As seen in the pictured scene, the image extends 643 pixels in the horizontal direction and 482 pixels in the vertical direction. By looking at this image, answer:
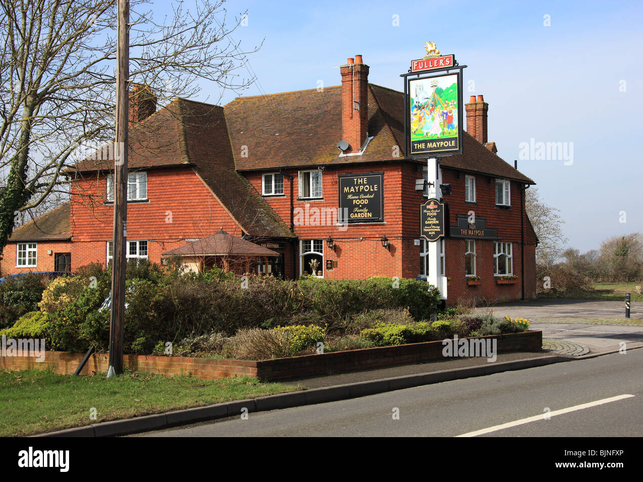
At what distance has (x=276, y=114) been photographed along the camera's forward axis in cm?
3375

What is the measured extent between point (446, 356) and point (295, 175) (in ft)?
57.3

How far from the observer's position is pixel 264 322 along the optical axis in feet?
44.6

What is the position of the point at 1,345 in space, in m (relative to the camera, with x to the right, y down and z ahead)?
(-6.68, 2.18, 13.21)

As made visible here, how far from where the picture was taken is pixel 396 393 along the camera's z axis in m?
10.9

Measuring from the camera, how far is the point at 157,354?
12.0 metres

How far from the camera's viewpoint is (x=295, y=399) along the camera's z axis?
9.88 m

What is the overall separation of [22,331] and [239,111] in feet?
77.4

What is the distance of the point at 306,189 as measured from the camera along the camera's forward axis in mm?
29937

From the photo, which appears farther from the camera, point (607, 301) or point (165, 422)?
point (607, 301)

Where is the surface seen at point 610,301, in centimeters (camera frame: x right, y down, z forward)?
(1646, 342, 3605)

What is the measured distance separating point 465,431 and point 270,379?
4.14 meters

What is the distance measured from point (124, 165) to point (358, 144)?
1813 centimetres

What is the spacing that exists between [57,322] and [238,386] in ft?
14.3

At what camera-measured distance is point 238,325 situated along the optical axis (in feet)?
43.9

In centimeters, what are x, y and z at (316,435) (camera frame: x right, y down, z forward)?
(-6, 238, 773)

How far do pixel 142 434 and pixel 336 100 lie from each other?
26.0m

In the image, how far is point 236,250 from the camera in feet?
67.1

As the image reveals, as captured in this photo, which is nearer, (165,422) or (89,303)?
(165,422)

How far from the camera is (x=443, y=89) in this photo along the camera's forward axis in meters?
17.9
